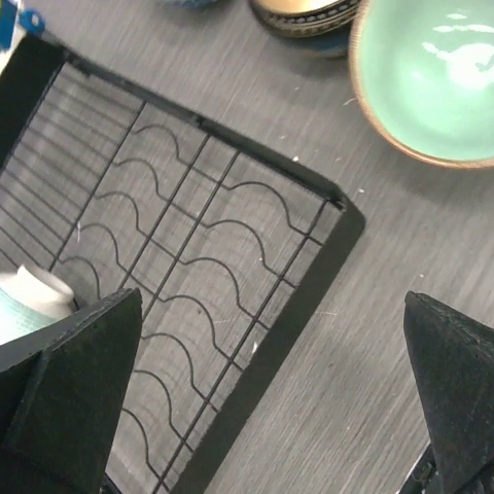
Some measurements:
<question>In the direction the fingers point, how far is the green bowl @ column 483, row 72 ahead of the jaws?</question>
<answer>14.8cm</answer>
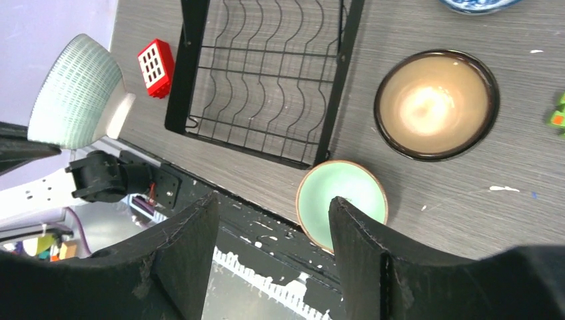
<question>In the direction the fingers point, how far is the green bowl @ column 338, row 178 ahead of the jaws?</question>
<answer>15.5cm</answer>
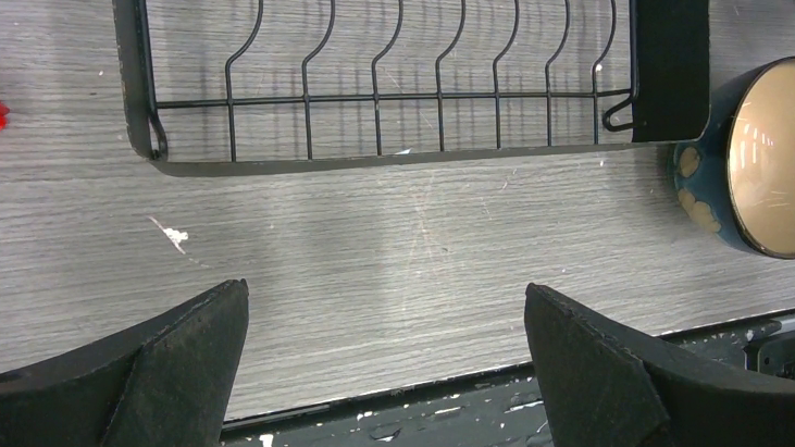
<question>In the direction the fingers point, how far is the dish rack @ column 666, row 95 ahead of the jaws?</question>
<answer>16.1cm</answer>
